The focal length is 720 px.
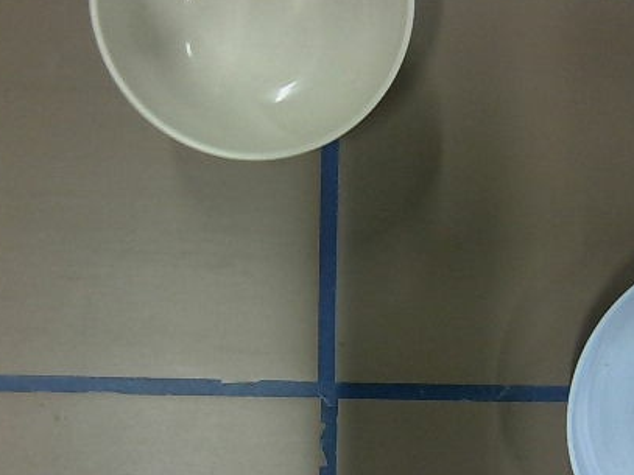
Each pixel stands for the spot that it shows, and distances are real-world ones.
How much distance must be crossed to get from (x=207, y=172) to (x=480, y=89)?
0.163 metres

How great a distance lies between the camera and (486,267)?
0.419m

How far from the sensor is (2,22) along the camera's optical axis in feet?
1.380

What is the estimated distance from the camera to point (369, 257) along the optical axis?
0.421m

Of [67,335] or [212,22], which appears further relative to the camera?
[67,335]

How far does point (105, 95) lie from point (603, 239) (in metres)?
0.298

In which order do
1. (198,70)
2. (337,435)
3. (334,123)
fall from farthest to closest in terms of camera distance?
(337,435) → (198,70) → (334,123)

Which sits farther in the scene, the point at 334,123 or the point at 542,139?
the point at 542,139

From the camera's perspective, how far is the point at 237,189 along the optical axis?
42.2cm

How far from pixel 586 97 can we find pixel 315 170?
161mm

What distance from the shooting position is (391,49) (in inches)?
13.83

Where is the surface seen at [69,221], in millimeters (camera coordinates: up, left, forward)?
(9, 142, 425)

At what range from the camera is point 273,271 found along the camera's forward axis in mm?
423

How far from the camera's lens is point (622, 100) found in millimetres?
411

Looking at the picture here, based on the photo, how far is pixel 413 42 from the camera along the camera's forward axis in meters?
0.414

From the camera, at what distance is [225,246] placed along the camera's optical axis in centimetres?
42.3

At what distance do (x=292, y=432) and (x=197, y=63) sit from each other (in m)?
0.218

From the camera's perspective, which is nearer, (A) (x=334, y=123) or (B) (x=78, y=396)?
(A) (x=334, y=123)

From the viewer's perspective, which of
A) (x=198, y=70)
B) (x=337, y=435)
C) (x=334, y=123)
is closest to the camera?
(x=334, y=123)

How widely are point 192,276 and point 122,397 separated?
0.084 meters

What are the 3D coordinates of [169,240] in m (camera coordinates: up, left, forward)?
(-0.002, 0.085, 0.424)

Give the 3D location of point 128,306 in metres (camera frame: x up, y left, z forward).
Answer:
(-0.040, 0.110, 0.427)

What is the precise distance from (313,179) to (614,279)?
0.611ft
